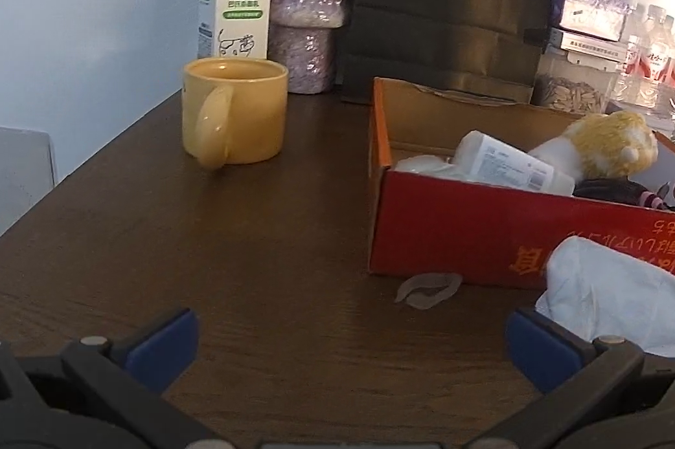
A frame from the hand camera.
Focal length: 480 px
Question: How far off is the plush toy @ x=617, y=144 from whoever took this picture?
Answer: It's 34.0 cm away.

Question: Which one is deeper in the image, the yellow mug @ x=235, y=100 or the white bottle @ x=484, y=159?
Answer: the yellow mug

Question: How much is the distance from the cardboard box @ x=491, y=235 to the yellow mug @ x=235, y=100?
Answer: About 23.0 cm, straight-line.

